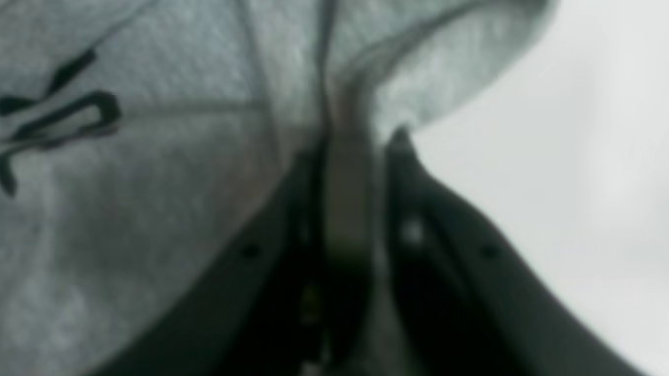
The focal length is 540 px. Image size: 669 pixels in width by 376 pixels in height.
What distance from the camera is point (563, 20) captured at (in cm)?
15.0

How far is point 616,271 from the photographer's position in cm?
14.0

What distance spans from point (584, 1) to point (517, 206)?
0.201 ft

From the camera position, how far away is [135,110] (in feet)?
0.479

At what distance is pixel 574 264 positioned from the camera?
0.142 metres

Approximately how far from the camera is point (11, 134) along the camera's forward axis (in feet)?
0.499

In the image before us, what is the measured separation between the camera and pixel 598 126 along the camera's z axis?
0.144 meters

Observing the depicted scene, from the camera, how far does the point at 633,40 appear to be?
14.5 centimetres

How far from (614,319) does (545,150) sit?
0.049m

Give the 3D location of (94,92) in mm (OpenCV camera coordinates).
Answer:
(-63, -25, 149)

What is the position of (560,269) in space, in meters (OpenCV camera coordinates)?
(0.061, 0.022, 0.143)

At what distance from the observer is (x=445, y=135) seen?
150 millimetres

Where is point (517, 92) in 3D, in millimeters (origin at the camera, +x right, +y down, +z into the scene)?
(51, -27, 149)

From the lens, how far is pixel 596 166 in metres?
0.143
